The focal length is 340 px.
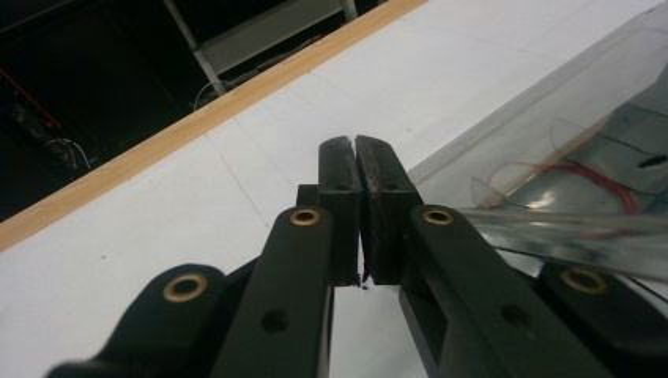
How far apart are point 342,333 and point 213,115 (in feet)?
1.010

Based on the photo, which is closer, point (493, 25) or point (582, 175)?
point (582, 175)

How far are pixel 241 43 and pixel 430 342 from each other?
5.480ft

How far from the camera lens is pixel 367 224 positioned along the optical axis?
9.1 centimetres

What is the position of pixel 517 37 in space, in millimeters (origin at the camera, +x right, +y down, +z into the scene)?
(155, -129, 287)

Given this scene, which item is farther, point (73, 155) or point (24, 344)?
point (73, 155)

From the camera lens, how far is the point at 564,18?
28.6cm

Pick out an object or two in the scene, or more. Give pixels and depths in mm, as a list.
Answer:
- box wall (552, 118): 181 mm

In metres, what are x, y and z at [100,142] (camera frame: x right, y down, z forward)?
(-1.117, -0.226, 1.617)

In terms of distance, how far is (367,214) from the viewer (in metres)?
0.091

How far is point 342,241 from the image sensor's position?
0.292 feet

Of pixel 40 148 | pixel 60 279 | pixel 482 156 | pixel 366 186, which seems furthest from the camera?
pixel 40 148

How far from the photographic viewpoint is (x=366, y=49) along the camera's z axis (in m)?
0.348

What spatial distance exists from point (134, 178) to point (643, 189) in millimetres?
362

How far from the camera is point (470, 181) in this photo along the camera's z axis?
6.72 inches

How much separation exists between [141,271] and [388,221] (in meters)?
0.206

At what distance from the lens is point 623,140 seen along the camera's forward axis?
188mm

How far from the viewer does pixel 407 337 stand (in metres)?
0.153
